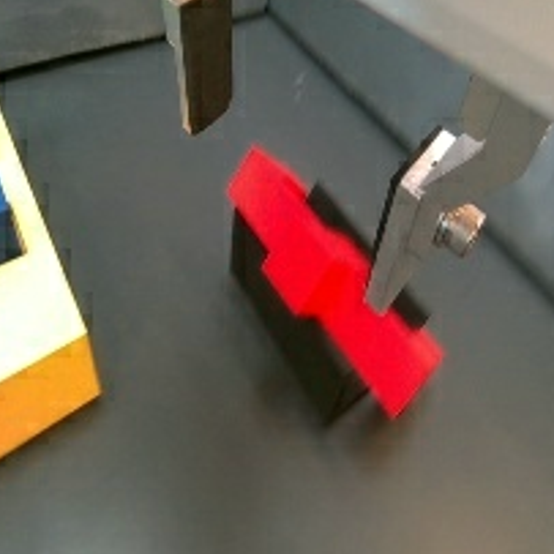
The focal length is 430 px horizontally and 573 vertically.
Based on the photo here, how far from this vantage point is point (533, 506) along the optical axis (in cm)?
27.8

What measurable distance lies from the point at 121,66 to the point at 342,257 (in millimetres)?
346

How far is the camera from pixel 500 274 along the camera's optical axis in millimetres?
387

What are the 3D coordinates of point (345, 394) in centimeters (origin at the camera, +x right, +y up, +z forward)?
(4.3, -5.6, 27.6)

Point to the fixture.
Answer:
(287, 304)

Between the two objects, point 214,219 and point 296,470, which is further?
point 214,219

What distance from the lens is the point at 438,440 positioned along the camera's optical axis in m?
0.29

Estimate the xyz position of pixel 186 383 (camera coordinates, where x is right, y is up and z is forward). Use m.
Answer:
(-0.060, -0.053, 0.282)

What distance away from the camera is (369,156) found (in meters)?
0.45

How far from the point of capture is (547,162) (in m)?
0.39

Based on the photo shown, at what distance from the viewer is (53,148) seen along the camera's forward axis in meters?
0.38

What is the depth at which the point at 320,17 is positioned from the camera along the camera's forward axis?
535 mm

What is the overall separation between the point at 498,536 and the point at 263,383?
6.29 inches

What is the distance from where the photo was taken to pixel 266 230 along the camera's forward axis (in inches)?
11.13

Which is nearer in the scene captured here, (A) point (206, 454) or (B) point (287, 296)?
(B) point (287, 296)

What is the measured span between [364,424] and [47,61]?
16.78 inches

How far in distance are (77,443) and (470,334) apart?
29.2 cm
